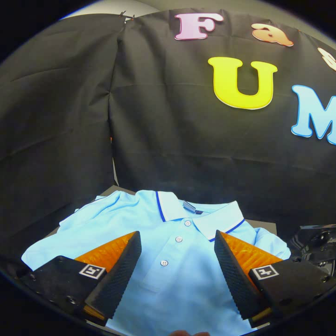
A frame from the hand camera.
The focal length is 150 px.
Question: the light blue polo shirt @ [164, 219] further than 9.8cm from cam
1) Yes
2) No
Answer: 1

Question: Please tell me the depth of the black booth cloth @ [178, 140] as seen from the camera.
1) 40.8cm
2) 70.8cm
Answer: 2

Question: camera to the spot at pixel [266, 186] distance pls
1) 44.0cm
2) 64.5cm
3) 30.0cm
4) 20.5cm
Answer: 2

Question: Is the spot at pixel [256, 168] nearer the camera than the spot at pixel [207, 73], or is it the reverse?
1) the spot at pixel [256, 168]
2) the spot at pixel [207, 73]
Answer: 2

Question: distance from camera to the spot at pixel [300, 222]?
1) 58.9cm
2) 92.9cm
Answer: 1

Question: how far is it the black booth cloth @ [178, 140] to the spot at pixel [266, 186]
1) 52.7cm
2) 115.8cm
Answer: 1

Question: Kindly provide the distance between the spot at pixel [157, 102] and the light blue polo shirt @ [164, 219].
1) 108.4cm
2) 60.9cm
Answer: 2

